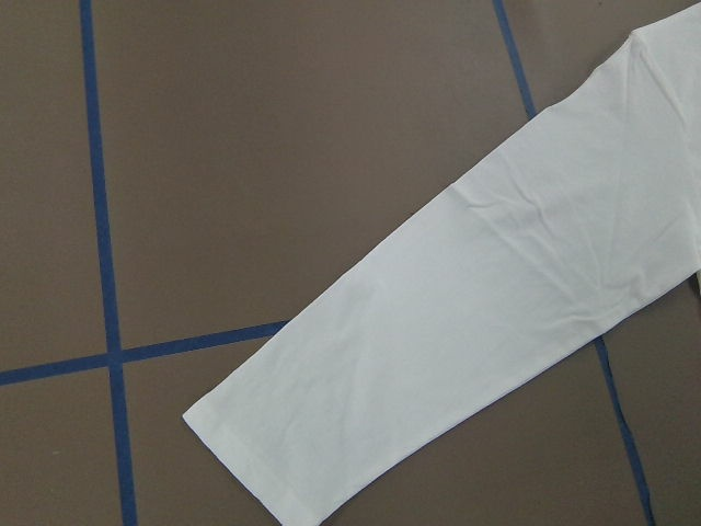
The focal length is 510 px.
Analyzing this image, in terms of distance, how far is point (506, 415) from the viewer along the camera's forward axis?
423mm

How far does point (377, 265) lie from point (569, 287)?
0.575ft

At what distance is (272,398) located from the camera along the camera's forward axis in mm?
398

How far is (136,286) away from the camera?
406mm

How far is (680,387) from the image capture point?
45.1 centimetres

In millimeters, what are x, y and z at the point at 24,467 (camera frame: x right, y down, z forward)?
(-234, 145, 363)

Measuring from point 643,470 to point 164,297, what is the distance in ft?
1.385

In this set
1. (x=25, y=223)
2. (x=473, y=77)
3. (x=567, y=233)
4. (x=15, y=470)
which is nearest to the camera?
(x=15, y=470)

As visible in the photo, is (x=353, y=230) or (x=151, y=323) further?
(x=353, y=230)

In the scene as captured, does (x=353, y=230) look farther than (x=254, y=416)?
Yes

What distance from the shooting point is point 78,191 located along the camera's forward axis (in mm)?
418

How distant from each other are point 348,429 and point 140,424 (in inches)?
6.19

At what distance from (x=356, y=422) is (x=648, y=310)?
0.287 meters

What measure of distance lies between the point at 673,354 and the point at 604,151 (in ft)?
0.659

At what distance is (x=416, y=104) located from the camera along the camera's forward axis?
48.4 centimetres

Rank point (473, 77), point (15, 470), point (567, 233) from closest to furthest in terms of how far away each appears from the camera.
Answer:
point (15, 470) < point (567, 233) < point (473, 77)

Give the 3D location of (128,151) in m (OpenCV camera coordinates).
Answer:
(-0.189, -0.097, 0.432)

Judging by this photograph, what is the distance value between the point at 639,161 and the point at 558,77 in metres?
0.117

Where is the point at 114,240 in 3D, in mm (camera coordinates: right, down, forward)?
(-192, -21, 412)

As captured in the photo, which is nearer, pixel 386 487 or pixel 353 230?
pixel 386 487

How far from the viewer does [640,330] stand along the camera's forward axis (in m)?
0.459

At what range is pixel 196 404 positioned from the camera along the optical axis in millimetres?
389

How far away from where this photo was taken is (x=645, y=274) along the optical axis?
470mm
